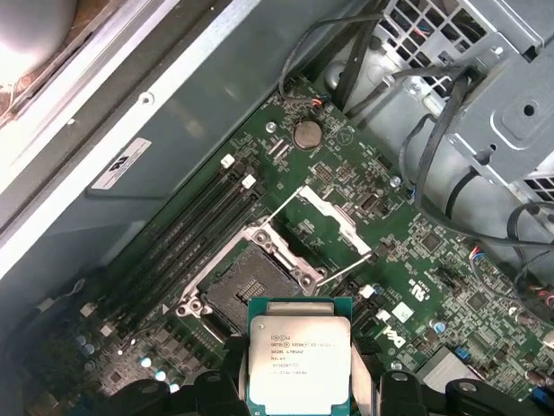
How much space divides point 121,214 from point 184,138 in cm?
6.0

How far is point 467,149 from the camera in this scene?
0.187 meters

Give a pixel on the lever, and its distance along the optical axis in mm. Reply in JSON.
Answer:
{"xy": [357, 261], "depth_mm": 269}

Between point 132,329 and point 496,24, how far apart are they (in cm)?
30.7

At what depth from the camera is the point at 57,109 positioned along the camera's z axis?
0.294 meters

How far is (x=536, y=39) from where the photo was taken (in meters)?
0.184

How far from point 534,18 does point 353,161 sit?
13.0 cm

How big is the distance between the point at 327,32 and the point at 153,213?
0.183 meters

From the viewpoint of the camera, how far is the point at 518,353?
0.886 ft

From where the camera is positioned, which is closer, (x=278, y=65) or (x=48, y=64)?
(x=278, y=65)

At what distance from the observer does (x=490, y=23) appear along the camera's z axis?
185mm

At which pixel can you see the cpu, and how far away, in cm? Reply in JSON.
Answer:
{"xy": [298, 360], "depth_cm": 14.4}

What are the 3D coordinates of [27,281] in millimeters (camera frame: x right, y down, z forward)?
(-128, 38, 180)

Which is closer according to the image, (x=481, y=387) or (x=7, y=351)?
(x=481, y=387)

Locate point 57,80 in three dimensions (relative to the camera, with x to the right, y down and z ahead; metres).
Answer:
(-0.182, -0.105, 0.294)

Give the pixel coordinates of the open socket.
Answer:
[247, 290]

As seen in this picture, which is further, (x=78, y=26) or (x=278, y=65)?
(x=78, y=26)

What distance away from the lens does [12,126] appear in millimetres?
294

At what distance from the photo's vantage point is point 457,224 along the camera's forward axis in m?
0.282

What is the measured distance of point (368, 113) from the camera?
0.281m
